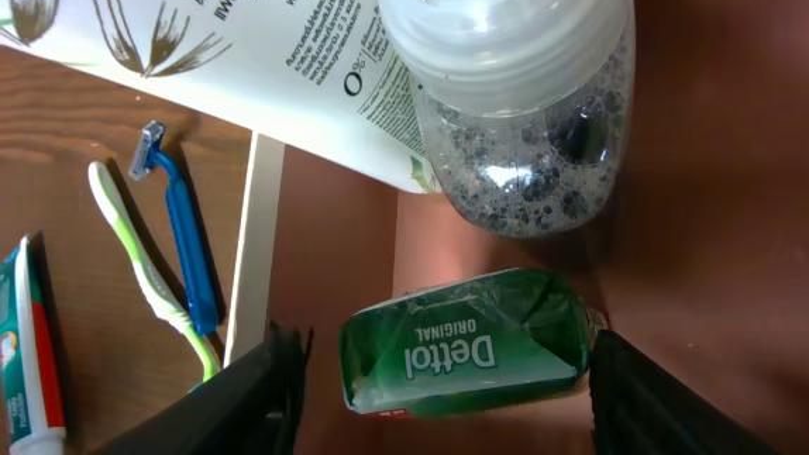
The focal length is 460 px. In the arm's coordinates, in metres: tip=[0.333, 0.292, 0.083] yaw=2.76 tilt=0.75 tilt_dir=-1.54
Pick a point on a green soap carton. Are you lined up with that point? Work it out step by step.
Green soap carton: at (474, 344)
Where the gripper would land if lowered straight down: (445, 367)
Offset right in the picture ≈ 0.007 m
Offset up in the picture ≈ 0.005 m
Picture right, in the arm's axes = (cos(yaw), sin(yaw)) = (cos(2.76), sin(2.76)) = (-0.928, 0.372)
Picture up, in the arm's axes = (-sin(yaw), cos(yaw)) = (-0.372, -0.928)
Move = offset right · picture right + offset up · picture up = 0.007 · (-0.928, 0.372) + 0.005 · (-0.372, -0.928) = (-0.008, -0.002) m
Goal = tip + move = (0.333, 0.292) + (-0.008, -0.002) = (0.325, 0.290) m
Length of the move = √((-0.008)² + (-0.002)²) = 0.008 m
Lined up (within 0.02 m)? 0.008 < 0.02, so yes
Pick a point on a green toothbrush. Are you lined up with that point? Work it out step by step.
Green toothbrush: at (167, 307)
Where the gripper would land if lowered straight down: (445, 367)
Offset right in the picture ≈ -0.178 m
Offset up in the picture ≈ 0.012 m
Picture right, in the arm's axes = (cos(yaw), sin(yaw)) = (cos(2.76), sin(2.76)) = (-0.928, 0.372)
Picture up, in the arm's axes = (-sin(yaw), cos(yaw)) = (-0.372, -0.928)
Move = offset right · picture right + offset up · picture up = -0.178 · (-0.928, 0.372) + 0.012 · (-0.372, -0.928) = (0.161, -0.077) m
Goal = tip + move = (0.333, 0.292) + (0.161, -0.077) = (0.494, 0.215) m
Length of the move = √(0.161² + (-0.077)²) = 0.178 m
Lined up (within 0.02 m)? 0.178 ≥ 0.02, so no
